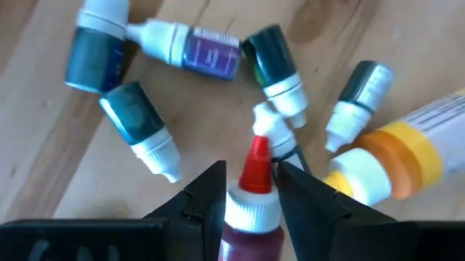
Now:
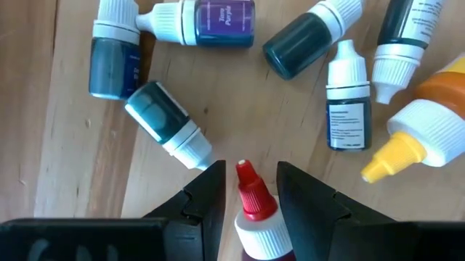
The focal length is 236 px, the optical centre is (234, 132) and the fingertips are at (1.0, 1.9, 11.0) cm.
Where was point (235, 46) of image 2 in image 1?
[216, 77]
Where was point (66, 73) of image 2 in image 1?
[36, 50]
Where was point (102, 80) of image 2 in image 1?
[82, 70]
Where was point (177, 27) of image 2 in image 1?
[166, 48]
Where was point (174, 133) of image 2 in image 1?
[147, 137]
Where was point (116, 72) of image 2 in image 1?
[99, 65]
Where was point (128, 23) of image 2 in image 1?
[121, 21]
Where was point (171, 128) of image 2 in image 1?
[144, 131]
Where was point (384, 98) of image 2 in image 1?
[332, 146]
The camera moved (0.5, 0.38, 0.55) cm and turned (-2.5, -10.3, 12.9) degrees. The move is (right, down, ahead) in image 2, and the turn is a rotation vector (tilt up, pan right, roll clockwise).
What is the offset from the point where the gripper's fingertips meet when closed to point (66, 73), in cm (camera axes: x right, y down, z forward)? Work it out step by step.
Match in image 1: (36, 50)
Lens distortion: small
Corrected for the turn = (36, 50) rotated by (2.5, 10.3, -12.9) degrees = (85, 86)
Shift in x = 85 - 66 = 19 px
Pixels from centre = 85 - 234 = -149 px
Depth = (focal length · move right - pixels from centre · move ahead) / shift = (236 · 0.5 - (-149) · 0.55) / 19 = (118 - (-81.95)) / 19 = 199.95 / 19 = 10.5 cm
Right of the camera = (x - centre x) · depth / focal length = (66 - 234) · 10.5 / 236 = -7.5 cm
Down from the camera = (y - centre y) · depth / focal length = (73 - 132) · 10.5 / 236 = -2.6 cm
From the fingertips = (right, down, depth) - fingertips = (-7.5, -2.6, 10.5) - (1.0, 1.9, 11.0) = (-8.5, -4.5, -0.5) cm
Would the fingertips close on that exact spot? no
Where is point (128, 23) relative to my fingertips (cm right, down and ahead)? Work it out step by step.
Match in image 1: (121, 21)
Lens distortion: small
Corrected for the turn = (121, 21) rotated by (2.5, 10.3, -12.9) degrees = (146, 39)
Shift in x = 146 - 128 = 18 px
Pixels from centre = 146 - 234 = -88 px
Depth = (focal length · move right - pixels from centre · move ahead) / shift = (236 · 0.5 - (-88) · 0.55) / 18 = (118 - (-48.4)) / 18 = 166.4 / 18 = 9.2 cm
Right of the camera = (x - centre x) · depth / focal length = (128 - 234) · 9.2 / 236 = -4.1 cm
Down from the camera = (y - centre y) · depth / focal length = (23 - 132) · 9.2 / 236 = -4.2 cm
From the fingertips = (right, down, depth) - fingertips = (-4.1, -4.2, 9.2) - (1.0, 1.9, 11.0) = (-5.1, -6.1, -1.8) cm
Would the fingertips close on that exact spot? no
